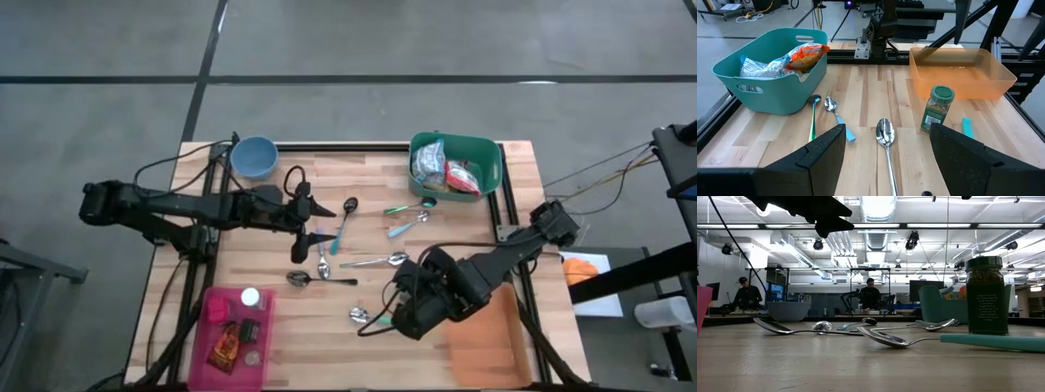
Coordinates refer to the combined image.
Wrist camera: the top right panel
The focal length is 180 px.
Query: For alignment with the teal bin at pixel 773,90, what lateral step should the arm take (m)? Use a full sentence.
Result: The left/right displacement of the teal bin at pixel 773,90 relative to the tool tip is 0.216 metres left.
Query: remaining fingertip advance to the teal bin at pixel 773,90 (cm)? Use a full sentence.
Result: The approach-axis offset between the TCP and the teal bin at pixel 773,90 is 25.0 centimetres.
